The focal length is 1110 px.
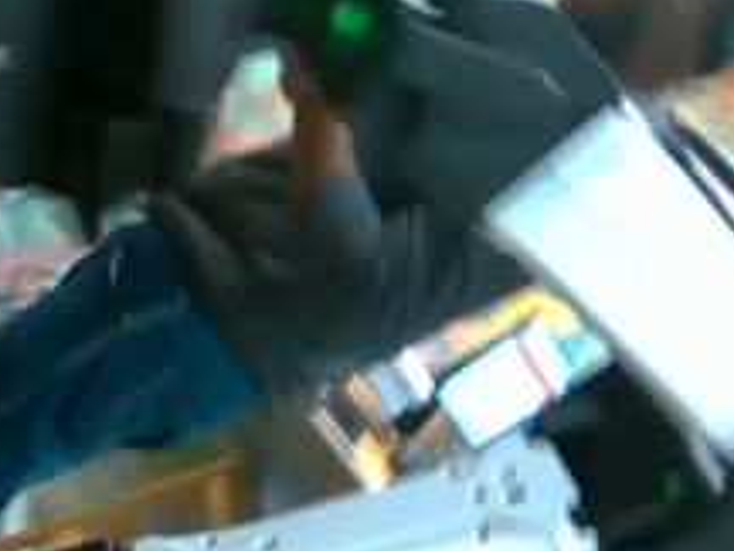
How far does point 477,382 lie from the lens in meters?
2.501

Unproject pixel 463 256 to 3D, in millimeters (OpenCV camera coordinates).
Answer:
(83, -17, 1044)

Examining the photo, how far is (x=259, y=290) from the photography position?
42.73 inches

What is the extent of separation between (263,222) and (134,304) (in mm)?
168

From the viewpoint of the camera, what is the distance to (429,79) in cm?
28.2

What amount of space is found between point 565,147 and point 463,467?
19.6 centimetres

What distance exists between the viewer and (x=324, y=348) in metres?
1.093

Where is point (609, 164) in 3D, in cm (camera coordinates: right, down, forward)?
(6.8, -3.2, 33.9)

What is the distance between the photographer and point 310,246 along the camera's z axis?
106.6 centimetres

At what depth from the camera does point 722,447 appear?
1.416 ft

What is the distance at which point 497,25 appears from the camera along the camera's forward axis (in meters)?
0.288

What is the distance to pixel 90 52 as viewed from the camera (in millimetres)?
196

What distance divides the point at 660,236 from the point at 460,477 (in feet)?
0.513

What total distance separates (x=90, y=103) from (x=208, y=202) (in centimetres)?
96.0

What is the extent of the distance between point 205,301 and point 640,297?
0.772 m

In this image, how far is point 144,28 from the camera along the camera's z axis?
194 mm

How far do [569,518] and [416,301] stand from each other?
60.8 centimetres

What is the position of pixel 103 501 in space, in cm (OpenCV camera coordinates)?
(-45.0, 38.6, 182.9)
